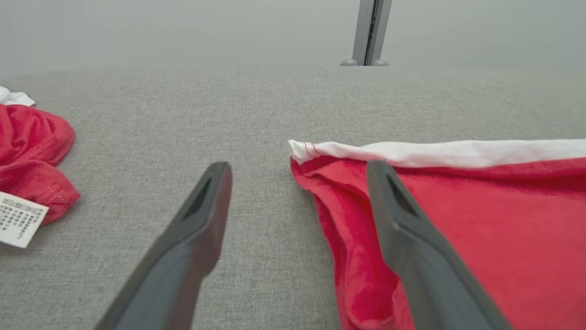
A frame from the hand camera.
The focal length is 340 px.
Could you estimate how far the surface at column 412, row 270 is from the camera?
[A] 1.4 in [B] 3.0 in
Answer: B
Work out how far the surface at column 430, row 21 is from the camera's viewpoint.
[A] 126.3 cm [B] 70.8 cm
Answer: B
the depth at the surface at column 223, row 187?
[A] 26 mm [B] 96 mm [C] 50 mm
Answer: B
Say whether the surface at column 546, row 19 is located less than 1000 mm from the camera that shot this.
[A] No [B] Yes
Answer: B
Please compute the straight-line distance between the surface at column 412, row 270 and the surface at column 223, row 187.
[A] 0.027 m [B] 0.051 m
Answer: B
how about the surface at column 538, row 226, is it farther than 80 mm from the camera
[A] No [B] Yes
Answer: B
